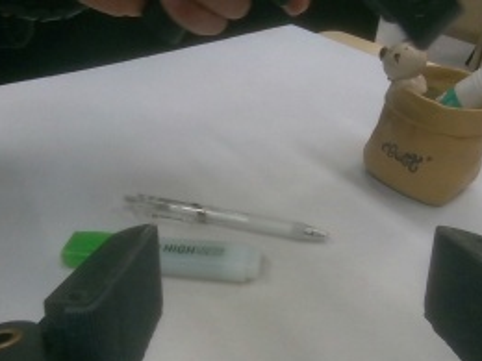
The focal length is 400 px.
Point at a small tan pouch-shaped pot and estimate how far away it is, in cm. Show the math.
Position in the image: (431, 137)
Edges: (404, 194), (461, 71)
Apparent size = √((461 - 404)² + (194 - 71)²) = 136 px
Real size ≈ 9.8 cm
Distance from the camera = focal length · real size / apparent size = 400 · 9.8 / 136 = 28.8 cm
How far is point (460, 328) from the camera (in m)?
0.09
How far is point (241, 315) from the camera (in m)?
0.22
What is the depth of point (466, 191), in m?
0.31
